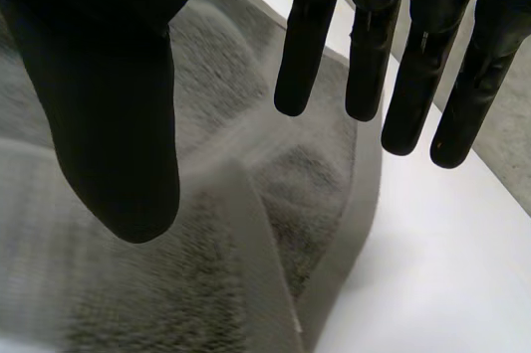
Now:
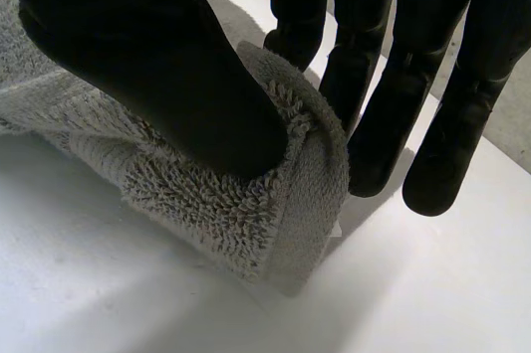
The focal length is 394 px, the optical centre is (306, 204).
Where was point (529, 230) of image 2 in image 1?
out of view
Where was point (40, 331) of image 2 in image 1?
out of view
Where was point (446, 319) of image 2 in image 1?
out of view
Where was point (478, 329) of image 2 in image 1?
out of view
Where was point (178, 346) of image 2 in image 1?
out of view
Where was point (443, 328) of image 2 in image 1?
out of view
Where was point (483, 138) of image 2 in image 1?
out of view
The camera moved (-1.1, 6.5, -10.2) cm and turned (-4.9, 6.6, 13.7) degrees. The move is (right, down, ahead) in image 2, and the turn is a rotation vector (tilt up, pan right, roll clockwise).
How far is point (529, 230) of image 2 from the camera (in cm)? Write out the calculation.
Same point in image 1: out of view, so can't triangulate
Depth ≈ 41.8 cm
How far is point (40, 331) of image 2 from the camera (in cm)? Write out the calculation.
Same point in image 1: out of view, so can't triangulate
Depth ≈ 13.5 cm
